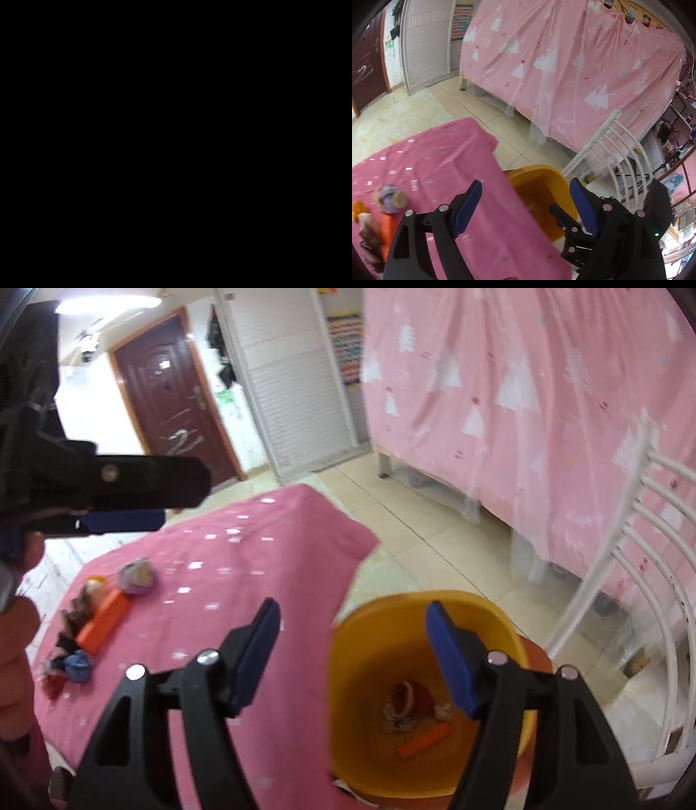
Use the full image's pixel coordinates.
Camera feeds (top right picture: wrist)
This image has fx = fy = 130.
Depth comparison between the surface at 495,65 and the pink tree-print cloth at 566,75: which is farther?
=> The surface at 495,65
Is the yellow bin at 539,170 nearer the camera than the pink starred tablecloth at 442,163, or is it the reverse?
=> The pink starred tablecloth
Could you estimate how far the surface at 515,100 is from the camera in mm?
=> Around 1153 mm
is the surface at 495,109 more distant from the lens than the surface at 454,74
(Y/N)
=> N
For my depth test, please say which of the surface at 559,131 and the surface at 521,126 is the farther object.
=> The surface at 521,126
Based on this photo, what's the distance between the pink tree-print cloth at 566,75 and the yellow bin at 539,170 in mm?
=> Around 813 mm
